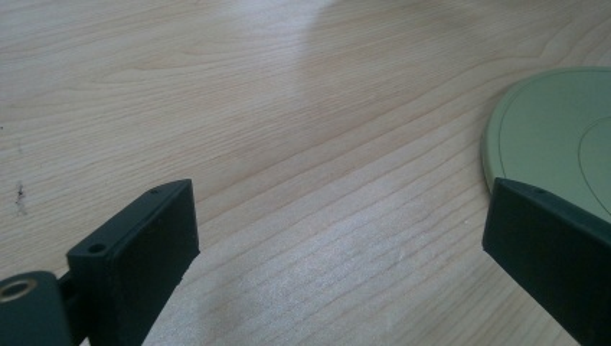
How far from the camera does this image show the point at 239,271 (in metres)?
0.119

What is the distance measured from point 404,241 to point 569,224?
6.8 cm

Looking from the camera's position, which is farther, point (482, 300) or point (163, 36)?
point (163, 36)

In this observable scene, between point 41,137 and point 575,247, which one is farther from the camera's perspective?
point 41,137

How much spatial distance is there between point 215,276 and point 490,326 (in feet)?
0.334

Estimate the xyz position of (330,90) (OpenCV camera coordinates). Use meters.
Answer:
(0.015, -0.046, 0.176)

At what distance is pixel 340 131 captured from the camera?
0.159 m

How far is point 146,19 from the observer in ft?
0.692

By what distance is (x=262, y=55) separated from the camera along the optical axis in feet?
0.629

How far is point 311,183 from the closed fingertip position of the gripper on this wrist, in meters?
0.030

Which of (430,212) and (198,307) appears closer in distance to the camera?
(198,307)

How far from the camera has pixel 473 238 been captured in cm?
12.9

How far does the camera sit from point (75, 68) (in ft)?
0.594

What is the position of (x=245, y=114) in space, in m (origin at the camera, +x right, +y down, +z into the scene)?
(-0.031, -0.030, 0.164)

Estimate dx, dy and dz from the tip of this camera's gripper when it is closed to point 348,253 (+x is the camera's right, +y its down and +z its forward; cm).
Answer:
(0.7, 2.5, 1.2)

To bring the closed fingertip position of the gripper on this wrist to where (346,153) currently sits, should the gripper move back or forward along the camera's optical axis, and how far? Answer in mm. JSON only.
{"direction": "forward", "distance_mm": 39}

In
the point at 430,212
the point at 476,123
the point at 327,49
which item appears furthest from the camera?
the point at 327,49

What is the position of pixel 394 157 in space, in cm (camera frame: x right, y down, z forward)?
(4.4, -0.7, 15.1)

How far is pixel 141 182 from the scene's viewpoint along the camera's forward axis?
140mm

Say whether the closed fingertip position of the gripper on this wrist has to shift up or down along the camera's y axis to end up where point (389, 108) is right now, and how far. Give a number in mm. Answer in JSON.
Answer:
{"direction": "up", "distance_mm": 41}

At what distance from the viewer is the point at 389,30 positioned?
0.211 meters

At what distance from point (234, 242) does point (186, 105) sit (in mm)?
83

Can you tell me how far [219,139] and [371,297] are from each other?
10.0 cm

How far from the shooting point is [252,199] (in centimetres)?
13.6

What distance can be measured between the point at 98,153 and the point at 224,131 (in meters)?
0.060

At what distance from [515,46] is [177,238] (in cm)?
23.7

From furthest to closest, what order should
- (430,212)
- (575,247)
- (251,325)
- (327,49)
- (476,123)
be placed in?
(327,49) → (476,123) → (430,212) → (251,325) → (575,247)
